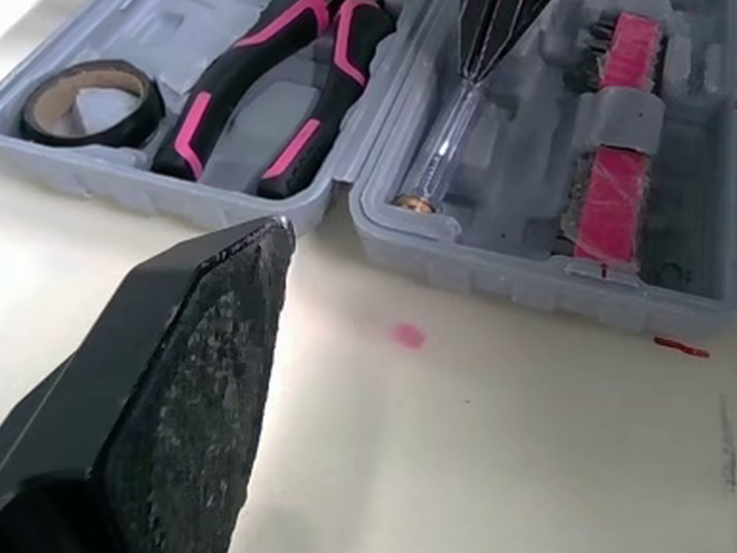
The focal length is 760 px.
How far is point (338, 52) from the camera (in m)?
0.27
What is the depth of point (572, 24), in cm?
30.2
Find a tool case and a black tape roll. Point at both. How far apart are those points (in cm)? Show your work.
Tool case: at (166, 10), depth ≈ 29.7 cm
Black tape roll: at (50, 100), depth ≈ 25.1 cm
Difference across the image ≈ 4.4 cm
Depth difference = 29.7 − 25.1 = 4.6 cm
Straight-line distance = √(difference across the image² + depth difference²) = √(4.4² + 4.6²) = 6.4 cm
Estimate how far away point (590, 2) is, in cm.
30.5
